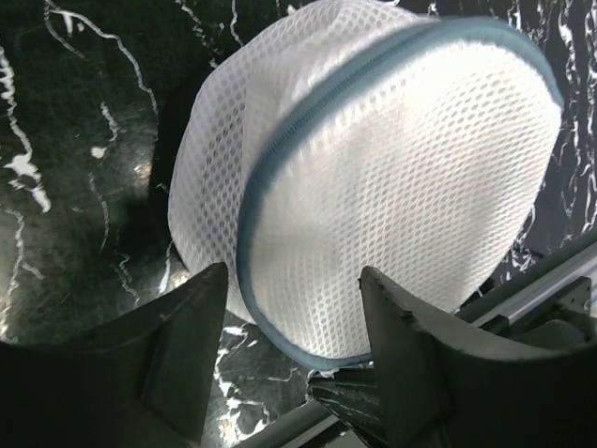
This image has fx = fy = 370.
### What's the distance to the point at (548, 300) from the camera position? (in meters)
The camera is separated from the point at (548, 300) by 0.42 m.

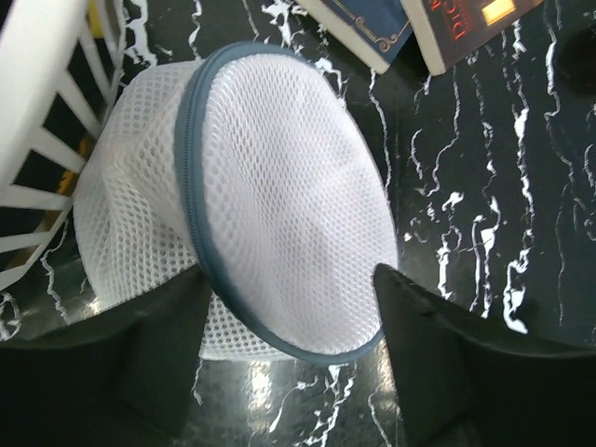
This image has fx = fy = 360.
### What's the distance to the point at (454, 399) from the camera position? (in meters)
The camera is separated from the point at (454, 399) by 0.08 m.

